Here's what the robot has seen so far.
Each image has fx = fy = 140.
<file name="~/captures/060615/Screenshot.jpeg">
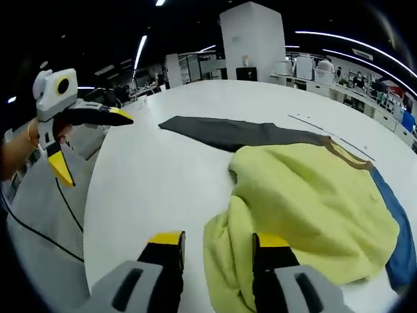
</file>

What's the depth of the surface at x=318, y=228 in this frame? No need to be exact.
about 9 centimeters
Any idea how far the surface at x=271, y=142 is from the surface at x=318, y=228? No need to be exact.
about 19 centimeters
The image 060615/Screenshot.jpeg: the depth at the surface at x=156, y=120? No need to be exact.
about 49 centimeters
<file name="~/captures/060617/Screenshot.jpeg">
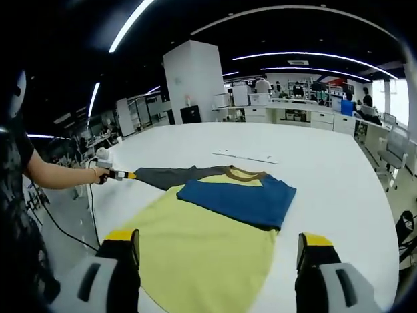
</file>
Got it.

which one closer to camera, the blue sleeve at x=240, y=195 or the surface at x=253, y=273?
the surface at x=253, y=273
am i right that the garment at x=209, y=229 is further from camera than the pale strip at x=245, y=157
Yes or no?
no
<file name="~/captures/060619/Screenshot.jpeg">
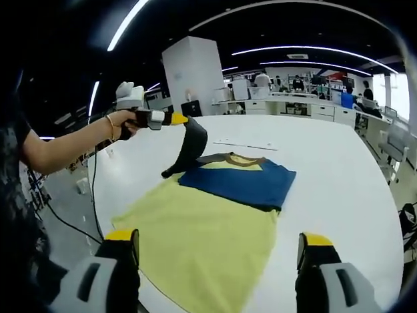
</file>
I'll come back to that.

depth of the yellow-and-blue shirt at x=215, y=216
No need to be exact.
about 27 centimeters
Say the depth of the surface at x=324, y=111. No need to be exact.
about 153 centimeters
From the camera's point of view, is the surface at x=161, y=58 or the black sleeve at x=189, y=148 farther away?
the surface at x=161, y=58
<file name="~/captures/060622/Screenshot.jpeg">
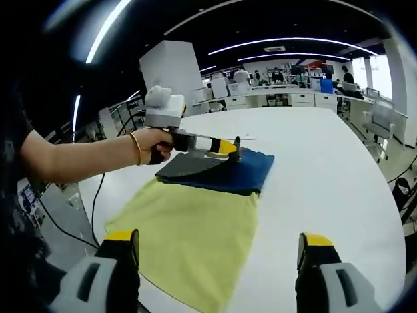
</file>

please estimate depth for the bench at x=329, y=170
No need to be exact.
about 24 centimeters
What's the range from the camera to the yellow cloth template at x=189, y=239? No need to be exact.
about 21 centimeters
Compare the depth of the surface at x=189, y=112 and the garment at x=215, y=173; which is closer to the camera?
the garment at x=215, y=173
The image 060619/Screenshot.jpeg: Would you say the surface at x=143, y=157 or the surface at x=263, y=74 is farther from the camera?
the surface at x=263, y=74
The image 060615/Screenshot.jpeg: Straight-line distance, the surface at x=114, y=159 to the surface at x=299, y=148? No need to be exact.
about 43 centimeters
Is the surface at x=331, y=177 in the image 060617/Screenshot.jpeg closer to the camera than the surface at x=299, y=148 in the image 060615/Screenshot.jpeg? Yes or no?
no
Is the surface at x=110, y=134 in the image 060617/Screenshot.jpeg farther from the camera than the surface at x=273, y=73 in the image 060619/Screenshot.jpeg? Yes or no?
no
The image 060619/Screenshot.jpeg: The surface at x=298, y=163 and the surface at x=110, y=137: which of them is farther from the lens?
the surface at x=298, y=163
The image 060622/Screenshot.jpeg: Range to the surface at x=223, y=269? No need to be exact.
about 15 centimeters
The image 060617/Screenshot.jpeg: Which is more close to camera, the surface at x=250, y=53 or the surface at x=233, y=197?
the surface at x=233, y=197
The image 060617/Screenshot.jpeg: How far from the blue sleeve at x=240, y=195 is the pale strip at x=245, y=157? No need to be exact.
about 24 centimeters
